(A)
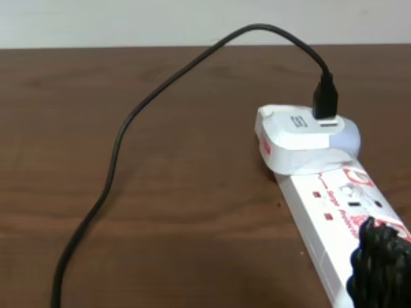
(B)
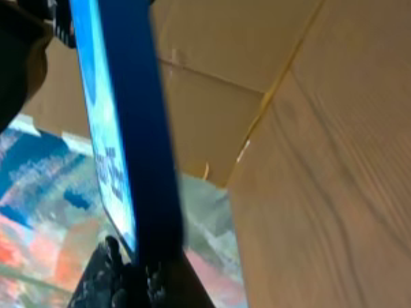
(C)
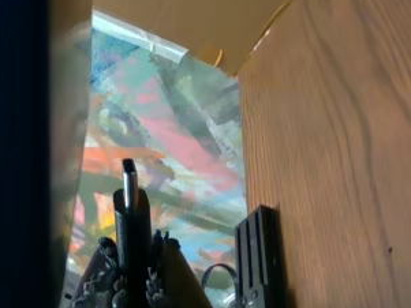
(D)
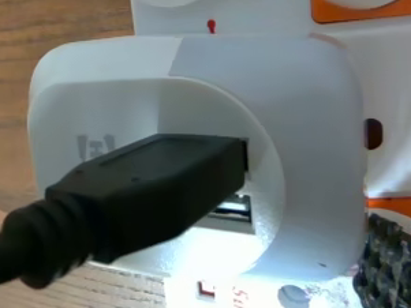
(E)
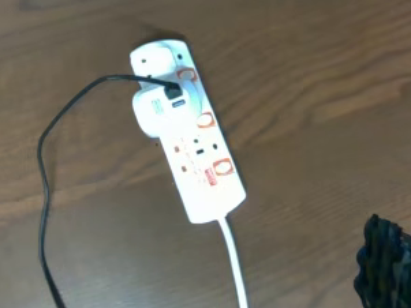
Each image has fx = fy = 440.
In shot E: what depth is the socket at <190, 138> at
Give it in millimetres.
484mm
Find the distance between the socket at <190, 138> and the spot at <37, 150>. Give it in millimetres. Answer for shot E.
174mm
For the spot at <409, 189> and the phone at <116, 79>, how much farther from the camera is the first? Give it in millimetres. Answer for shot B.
360mm
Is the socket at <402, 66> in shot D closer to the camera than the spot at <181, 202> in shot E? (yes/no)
yes
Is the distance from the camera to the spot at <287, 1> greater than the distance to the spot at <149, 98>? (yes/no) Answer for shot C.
no
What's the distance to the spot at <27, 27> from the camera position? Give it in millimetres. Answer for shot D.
149mm
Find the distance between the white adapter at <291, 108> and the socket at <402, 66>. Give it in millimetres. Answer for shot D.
37mm
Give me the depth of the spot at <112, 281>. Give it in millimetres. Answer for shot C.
80mm
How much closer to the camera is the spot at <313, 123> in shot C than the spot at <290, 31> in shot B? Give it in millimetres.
184mm
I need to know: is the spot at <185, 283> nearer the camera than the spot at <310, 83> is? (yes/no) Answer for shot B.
yes
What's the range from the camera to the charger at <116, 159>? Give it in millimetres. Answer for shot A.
388mm
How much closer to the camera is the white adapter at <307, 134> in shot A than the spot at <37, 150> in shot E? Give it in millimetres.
139mm
